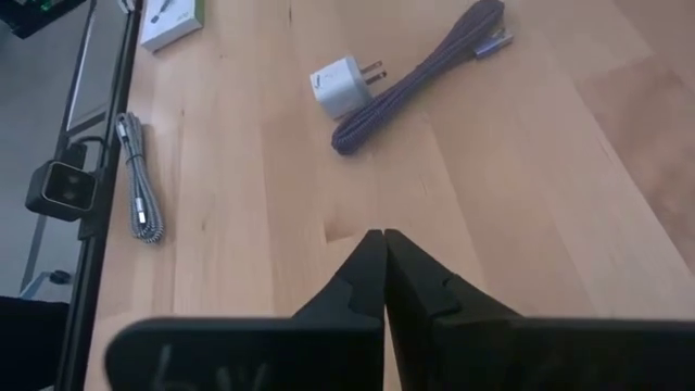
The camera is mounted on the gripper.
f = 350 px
distance camera the surface at (621, 156)
20.1 cm
Which of the two, the surface at (391, 24) or the surface at (223, 338), is further from the camera?
The surface at (391, 24)
How much distance lies between the surface at (363, 27) and the surface at (391, 24), point to point?
2.7 cm
In terms of depth, which comes first from the camera: the surface at (388, 130) or the surface at (254, 52)?
The surface at (388, 130)
What is the depth value of the surface at (319, 30)?
34.1 cm
Find the distance between the surface at (363, 27) and the camera.
32.0 cm
Compute the norm of the vector from the surface at (621, 156) to the surface at (254, 52).
32.8 cm
